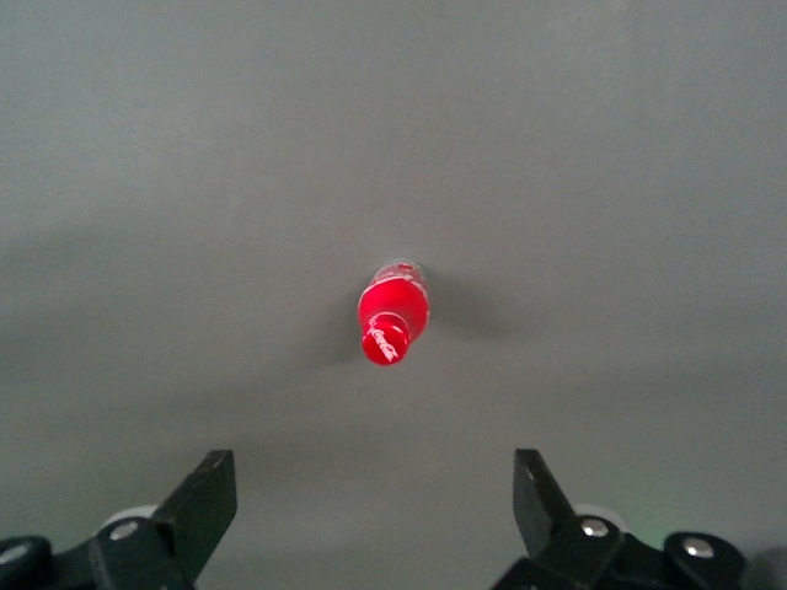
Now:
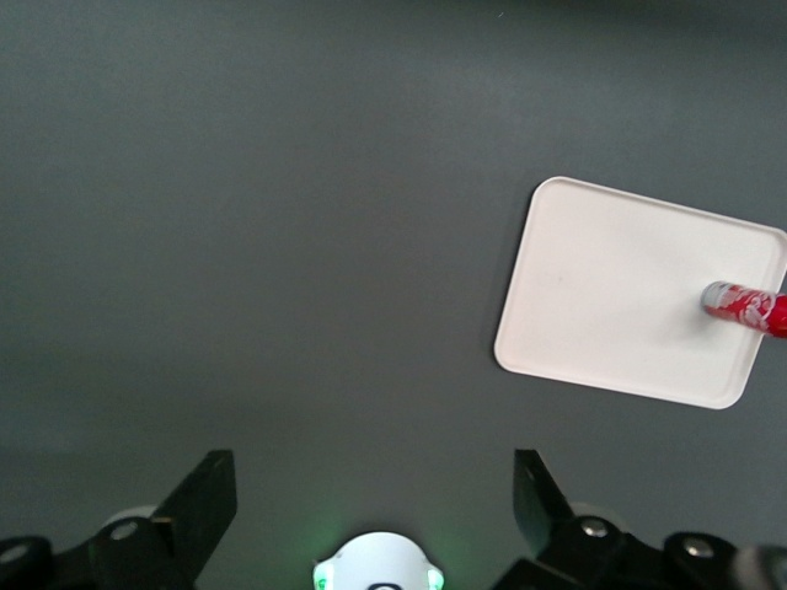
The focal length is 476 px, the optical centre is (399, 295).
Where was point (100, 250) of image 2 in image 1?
[326, 279]
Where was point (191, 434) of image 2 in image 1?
[485, 478]
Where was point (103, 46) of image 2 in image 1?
[272, 18]
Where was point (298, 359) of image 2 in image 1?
[601, 350]
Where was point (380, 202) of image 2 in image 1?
[670, 107]
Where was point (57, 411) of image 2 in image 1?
[322, 487]
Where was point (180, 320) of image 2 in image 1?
[442, 339]
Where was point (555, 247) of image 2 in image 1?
out of view
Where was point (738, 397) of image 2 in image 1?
out of view
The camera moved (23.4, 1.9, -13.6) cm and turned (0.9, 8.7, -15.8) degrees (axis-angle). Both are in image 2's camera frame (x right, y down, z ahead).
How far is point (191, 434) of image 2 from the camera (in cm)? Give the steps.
Same point in image 1: (485, 478)
Lens distortion: small
With the camera's turn undone = (485, 478) rotated by (-0.9, -8.7, 15.8) degrees = (359, 492)
Shift in x = 359 - 191 = 168 px
Pixels from centre = 359 - 399 = -40 px
Depth = (focal length * move right - pixels from centre * move ahead) / shift = (476 * 23.4 - (-40) * (-13.6)) / 168 = (11138.4 - 544) / 168 = 10594.4 / 168 = 63.1 cm
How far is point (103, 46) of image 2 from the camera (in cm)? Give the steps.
Same point in image 1: (272, 18)
Lens distortion: small
With the camera's turn undone = (272, 18) rotated by (-0.9, -8.7, 15.8) degrees = (277, -18)
Shift in x = 277 - 103 = 174 px
Pixels from centre = 277 - 399 = -122 px
Depth = (focal length * move right - pixels from centre * move ahead) / shift = (476 * 23.4 - (-122) * (-13.6)) / 174 = (11138.4 - 1659.2) / 174 = 9479.2 / 174 = 54.5 cm
